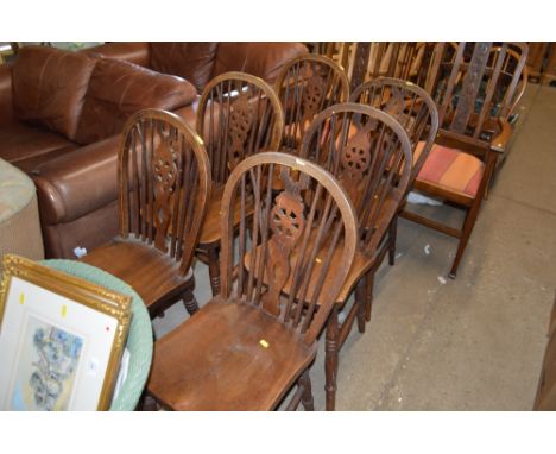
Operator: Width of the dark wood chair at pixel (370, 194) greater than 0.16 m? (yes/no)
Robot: yes
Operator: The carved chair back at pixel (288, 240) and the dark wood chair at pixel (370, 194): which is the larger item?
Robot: dark wood chair
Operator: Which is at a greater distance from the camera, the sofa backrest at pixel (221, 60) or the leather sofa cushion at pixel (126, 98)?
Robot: sofa backrest
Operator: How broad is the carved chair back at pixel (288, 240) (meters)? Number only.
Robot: 0.37
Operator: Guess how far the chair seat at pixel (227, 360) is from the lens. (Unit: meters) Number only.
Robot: 1.48
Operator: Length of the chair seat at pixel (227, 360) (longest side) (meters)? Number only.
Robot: 0.45
